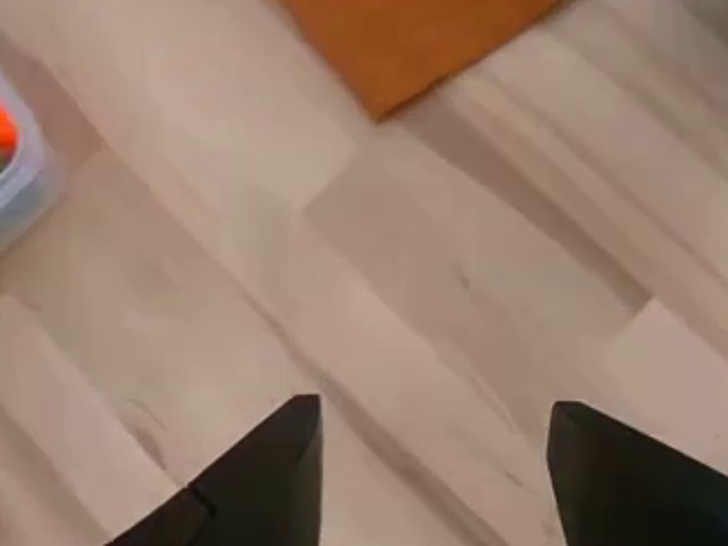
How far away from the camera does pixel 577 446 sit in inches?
3.78

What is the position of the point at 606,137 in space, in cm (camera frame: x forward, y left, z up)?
(35.8, -11.9, 6.6)

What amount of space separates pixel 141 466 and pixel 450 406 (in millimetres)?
159

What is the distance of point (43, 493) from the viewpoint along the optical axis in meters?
0.365

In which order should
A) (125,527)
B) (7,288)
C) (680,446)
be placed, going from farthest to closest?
(7,288), (125,527), (680,446)

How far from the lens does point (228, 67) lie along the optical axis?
0.389m

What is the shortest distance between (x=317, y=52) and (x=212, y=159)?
7.8cm

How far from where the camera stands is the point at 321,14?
0.383m

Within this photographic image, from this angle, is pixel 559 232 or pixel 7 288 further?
pixel 7 288

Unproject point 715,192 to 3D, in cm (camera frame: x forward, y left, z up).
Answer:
(34.7, -16.8, 3.8)

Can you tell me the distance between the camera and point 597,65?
36.4cm

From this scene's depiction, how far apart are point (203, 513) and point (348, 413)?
0.288 metres

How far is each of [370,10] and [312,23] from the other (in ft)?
0.101

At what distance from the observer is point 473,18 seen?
371 mm

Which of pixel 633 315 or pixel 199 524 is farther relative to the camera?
pixel 633 315

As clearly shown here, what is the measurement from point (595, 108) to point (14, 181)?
277 millimetres

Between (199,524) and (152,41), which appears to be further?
(152,41)

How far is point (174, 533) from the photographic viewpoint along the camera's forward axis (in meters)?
0.064

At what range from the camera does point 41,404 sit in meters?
0.372

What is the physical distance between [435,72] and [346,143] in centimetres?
5.7

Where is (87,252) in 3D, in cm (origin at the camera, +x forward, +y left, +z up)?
(38.2, 14.6, 1.0)

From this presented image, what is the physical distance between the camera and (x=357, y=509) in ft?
1.129

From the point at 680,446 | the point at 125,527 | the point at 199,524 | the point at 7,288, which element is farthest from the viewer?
the point at 7,288
